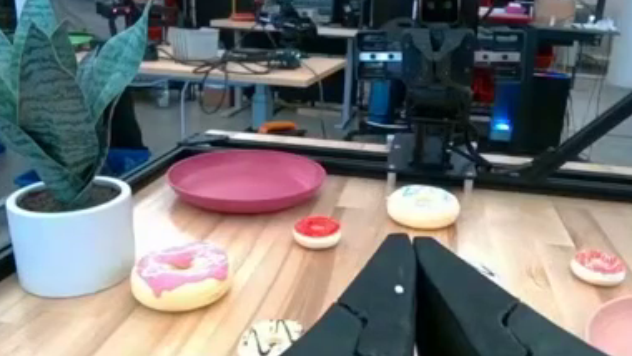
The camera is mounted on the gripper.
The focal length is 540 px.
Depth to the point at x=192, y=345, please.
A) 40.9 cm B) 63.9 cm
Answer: A
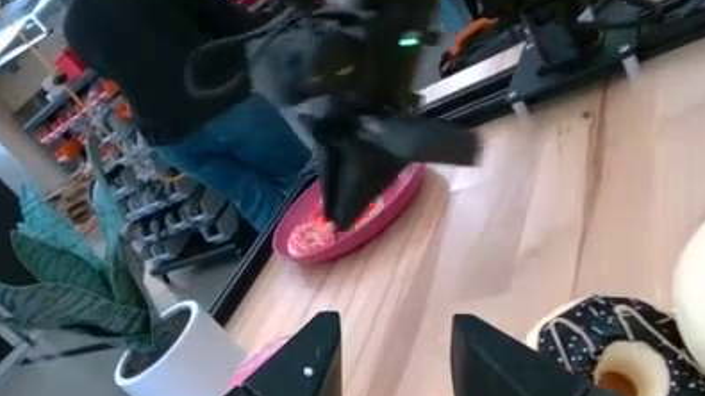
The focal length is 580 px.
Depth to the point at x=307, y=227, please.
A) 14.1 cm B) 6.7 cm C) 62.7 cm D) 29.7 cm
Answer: C
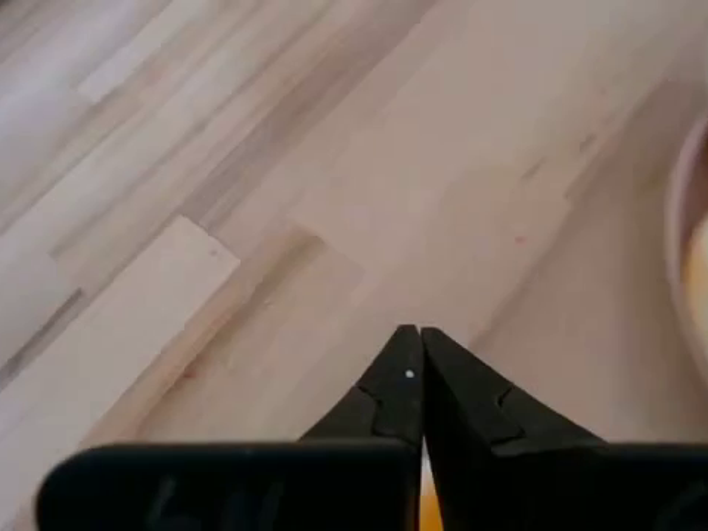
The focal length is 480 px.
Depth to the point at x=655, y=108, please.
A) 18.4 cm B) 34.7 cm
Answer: A
